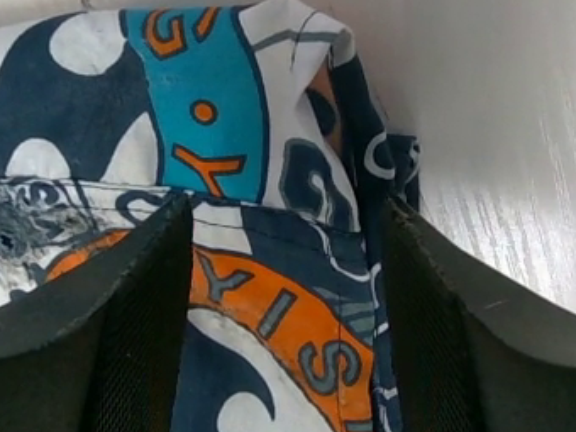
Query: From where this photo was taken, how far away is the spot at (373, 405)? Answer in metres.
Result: 0.197 metres
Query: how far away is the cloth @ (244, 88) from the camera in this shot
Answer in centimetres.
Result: 15.7 centimetres
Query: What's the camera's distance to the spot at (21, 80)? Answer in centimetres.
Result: 17.9 centimetres
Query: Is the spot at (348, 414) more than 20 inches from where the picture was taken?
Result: nope
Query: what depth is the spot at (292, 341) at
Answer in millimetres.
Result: 196 millimetres
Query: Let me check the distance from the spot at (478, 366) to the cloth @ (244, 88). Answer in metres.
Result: 0.098 metres
